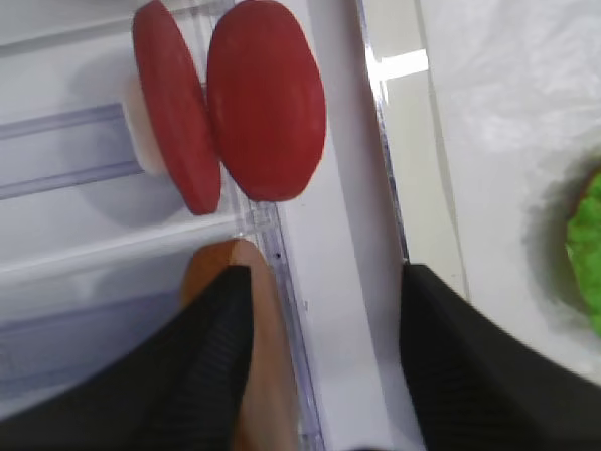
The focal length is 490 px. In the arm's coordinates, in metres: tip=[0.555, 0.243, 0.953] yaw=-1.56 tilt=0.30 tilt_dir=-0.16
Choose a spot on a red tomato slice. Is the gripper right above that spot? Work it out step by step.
Red tomato slice: pixel (173, 94)
Where the gripper would land: (309, 220)
Error right in the picture ≈ -0.049 m
Error up in the picture ≈ 0.057 m
Picture right, in the arm's axes = (cos(yaw), sin(yaw)) = (cos(-1.56), sin(-1.56)) = (0.011, -1.000)
Picture up, in the arm's axes = (-sin(yaw), cos(yaw)) = (1.000, 0.011)
Move = error right × picture right + error up × picture up = -0.049 × (0.011, -1.000) + 0.057 × (1.000, 0.011) = (0.056, 0.050) m
Goal = tip + move = (0.555, 0.243) + (0.056, 0.050) = (0.611, 0.293) m
Distance to move = √(0.056² + 0.050²) = 0.075 m
Lined up (within 0.02 m)? 0.075 ≥ 0.02, so no
